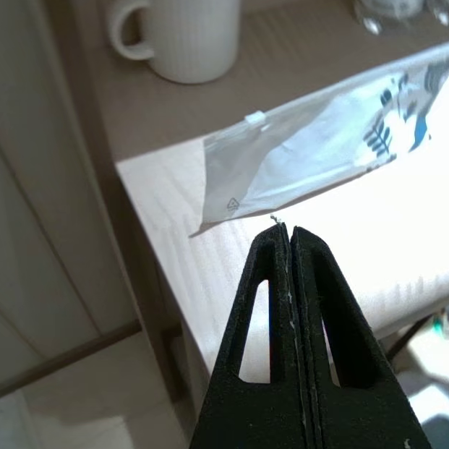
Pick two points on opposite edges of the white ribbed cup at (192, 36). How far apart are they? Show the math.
Actual size ≈ 10.8 cm
Opposite edges: (109, 36), (238, 36)
Apparent size = 238 - 109 = 129 px
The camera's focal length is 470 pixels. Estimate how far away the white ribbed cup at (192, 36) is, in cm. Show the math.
Distance = focal length * actual size / apparent size = 470 * 10.8 / 129 = 39.3 cm
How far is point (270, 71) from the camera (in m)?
0.427
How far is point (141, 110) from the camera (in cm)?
40.1
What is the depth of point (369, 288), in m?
0.330
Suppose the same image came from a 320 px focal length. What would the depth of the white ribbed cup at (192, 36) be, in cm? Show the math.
Distance = focal length * actual size / apparent size = 320 * 10.8 / 129 = 26.8 cm
